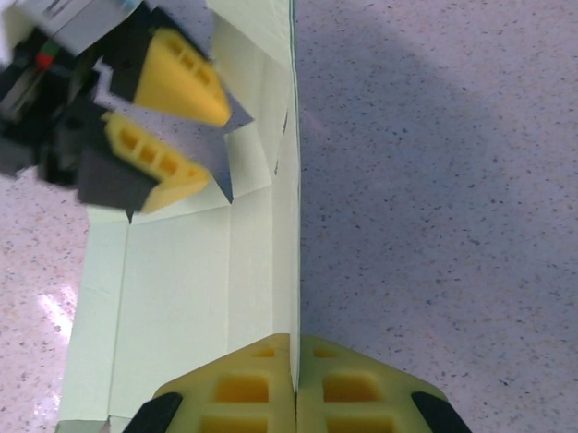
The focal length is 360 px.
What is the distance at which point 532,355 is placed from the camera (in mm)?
257

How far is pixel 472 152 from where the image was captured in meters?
0.303

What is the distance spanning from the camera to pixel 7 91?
0.485 feet

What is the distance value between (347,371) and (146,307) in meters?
0.234

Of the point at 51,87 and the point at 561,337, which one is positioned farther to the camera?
the point at 561,337

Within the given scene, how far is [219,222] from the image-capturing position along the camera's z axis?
281 mm

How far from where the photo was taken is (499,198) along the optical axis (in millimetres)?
291

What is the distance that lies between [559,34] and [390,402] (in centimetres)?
41.1

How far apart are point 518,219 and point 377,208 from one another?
11.2cm

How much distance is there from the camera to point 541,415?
0.809ft

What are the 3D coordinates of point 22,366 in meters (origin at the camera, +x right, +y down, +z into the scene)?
(-0.201, 0.113, 0.270)

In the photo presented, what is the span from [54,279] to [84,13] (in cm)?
22.4

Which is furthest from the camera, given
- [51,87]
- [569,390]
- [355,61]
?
[355,61]

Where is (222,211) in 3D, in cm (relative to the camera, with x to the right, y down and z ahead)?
(-5.2, -0.4, 28.3)

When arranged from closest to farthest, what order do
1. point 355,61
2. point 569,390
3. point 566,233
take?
1. point 569,390
2. point 566,233
3. point 355,61

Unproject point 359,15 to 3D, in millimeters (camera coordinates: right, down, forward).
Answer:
(68, -195, 348)

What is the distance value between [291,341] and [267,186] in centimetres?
20.2

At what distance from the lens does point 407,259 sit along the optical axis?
281mm

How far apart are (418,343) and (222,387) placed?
0.753 feet

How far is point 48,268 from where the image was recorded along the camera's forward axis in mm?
290

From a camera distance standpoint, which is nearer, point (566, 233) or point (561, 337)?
point (561, 337)

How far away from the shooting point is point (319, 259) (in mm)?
283
